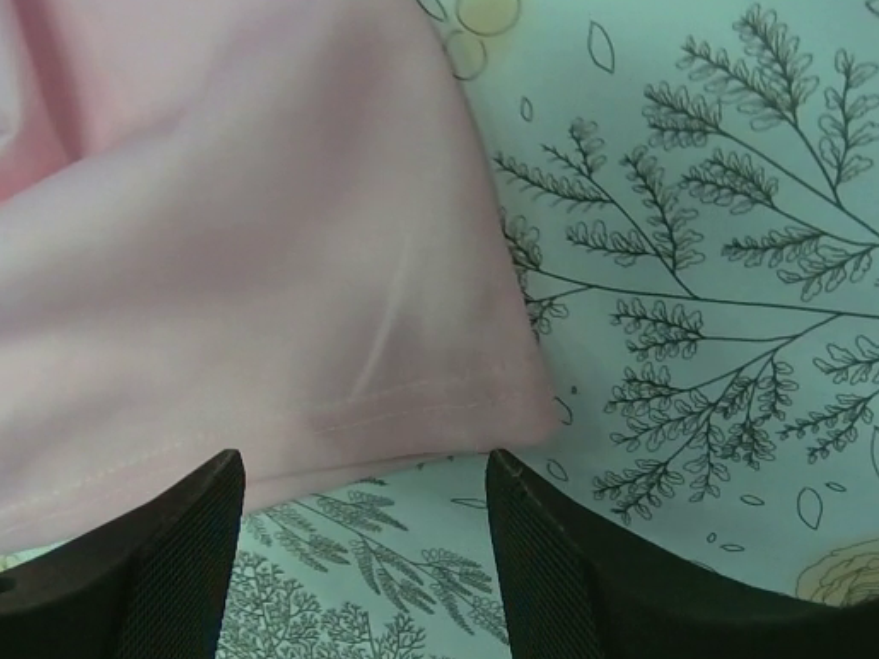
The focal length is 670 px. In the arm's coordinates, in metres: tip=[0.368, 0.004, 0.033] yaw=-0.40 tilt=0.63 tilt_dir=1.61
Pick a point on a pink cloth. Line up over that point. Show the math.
Pink cloth: at (157, 212)
Where the gripper would land: (388, 431)
Gap right in the picture ≈ -0.053 m
Gap up in the picture ≈ 0.054 m
Picture right, in the arm's axes = (cos(yaw), sin(yaw)) = (cos(-0.40), sin(-0.40)) = (0.921, -0.389)
Picture up, in the arm's axes = (-sin(yaw), cos(yaw)) = (0.389, 0.921)
Move = gap right × picture right + gap up × picture up = -0.053 × (0.921, -0.389) + 0.054 × (0.389, 0.921) = (-0.028, 0.070) m
Goal = tip + move = (0.368, 0.004) + (-0.028, 0.070) = (0.340, 0.074) m
Length of the move = √((-0.028)² + 0.070²) = 0.075 m
Already lined up (within 0.02 m)? 0.075 ≥ 0.02, so no
